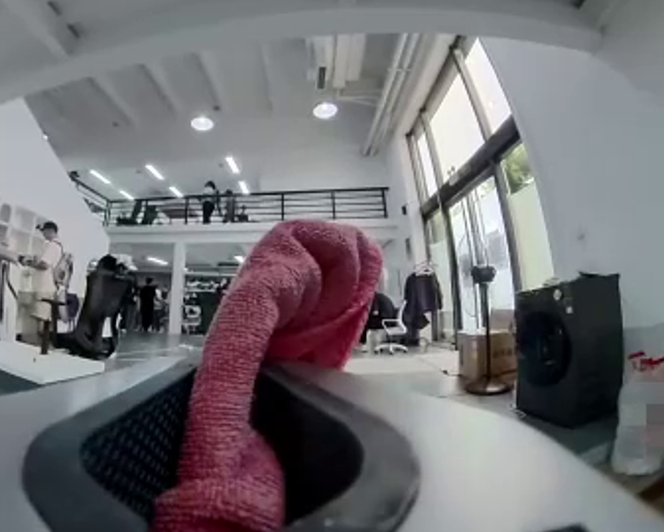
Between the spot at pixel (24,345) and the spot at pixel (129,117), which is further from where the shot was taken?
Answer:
the spot at pixel (129,117)
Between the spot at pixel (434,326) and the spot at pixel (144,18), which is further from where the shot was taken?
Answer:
the spot at pixel (434,326)
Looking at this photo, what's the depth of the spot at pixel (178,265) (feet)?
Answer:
20.6 ft
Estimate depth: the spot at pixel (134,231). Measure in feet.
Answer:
19.9 ft
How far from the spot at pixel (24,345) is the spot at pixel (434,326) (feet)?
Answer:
19.9 ft
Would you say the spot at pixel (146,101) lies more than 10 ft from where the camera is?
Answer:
yes
